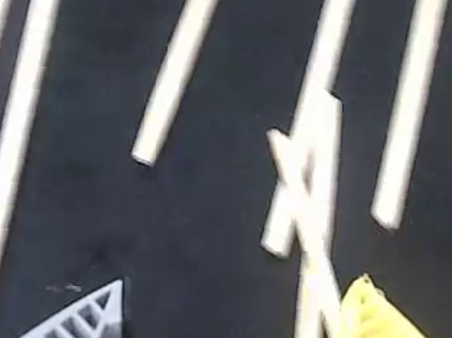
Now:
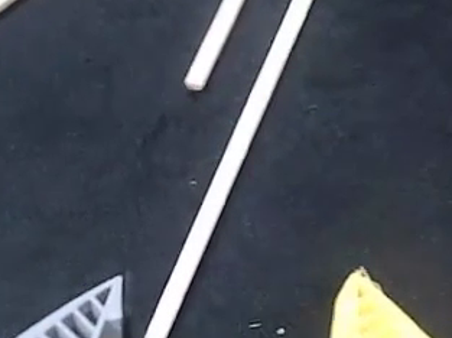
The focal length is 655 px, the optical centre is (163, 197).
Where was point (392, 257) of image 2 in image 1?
[145, 211]
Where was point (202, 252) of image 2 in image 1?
[0, 245]
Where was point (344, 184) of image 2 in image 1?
[101, 165]
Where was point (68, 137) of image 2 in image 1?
out of view
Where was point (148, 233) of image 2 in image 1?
out of view
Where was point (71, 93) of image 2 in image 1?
out of view
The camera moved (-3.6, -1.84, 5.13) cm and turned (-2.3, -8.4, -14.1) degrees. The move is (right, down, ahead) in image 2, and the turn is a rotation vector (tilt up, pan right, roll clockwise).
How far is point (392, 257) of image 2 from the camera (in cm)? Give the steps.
Match in image 1: (145, 211)
Lens distortion: small
Without the rotation = (145, 211) rotated by (2.3, 8.4, 14.1) degrees = (241, 192)
Parallax in x = 241 - 392 = -151 px
Pixels from centre = 241 - 163 = 78 px
Depth = (focal length * move right - pixels from centre * move ahead) / parallax = (655 * (-3.6) - 78 * 5.13) / (-151) = (-2358 - 400.14) / (-151) = -2758.14 / (-151) = 18.3 cm
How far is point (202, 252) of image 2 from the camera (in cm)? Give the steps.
Match in image 1: (0, 245)
Lens distortion: small
Without the rotation = (0, 245) rotated by (2.3, 8.4, 14.1) degrees = (95, 189)
Parallax in x = 95 - 202 = -107 px
Pixels from centre = 95 - 163 = -68 px
Depth = (focal length * move right - pixels from centre * move ahead) / parallax = (655 * (-3.6) - (-68) * 5.13) / (-107) = (-2358 - (-348.84)) / (-107) = -2009.16 / (-107) = 18.8 cm
